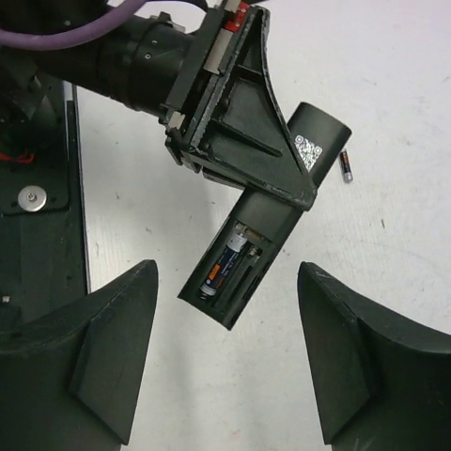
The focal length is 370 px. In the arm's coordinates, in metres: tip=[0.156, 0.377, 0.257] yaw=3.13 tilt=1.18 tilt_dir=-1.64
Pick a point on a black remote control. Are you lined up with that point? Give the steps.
Black remote control: at (266, 225)
Where the gripper would land if it went straight down: (209, 295)
Gap right in the picture ≈ 0.033 m
Gap up in the picture ≈ 0.042 m
Picture right, in the arm's axes = (cos(yaw), sin(yaw)) = (cos(3.13), sin(3.13)) = (-1.000, 0.012)
Picture up, in the arm's axes = (-sin(yaw), cos(yaw)) = (-0.012, -1.000)
Move = gap right · picture right + gap up · picture up = 0.033 · (-1.000, 0.012) + 0.042 · (-0.012, -1.000) = (-0.034, -0.042) m
Goal = tip + move = (0.156, 0.377) + (-0.034, -0.042) = (0.122, 0.335) m
Distance to move = √((-0.034)² + (-0.042)²) = 0.054 m
Lined up (within 0.02 m)? 0.054 ≥ 0.02, so no
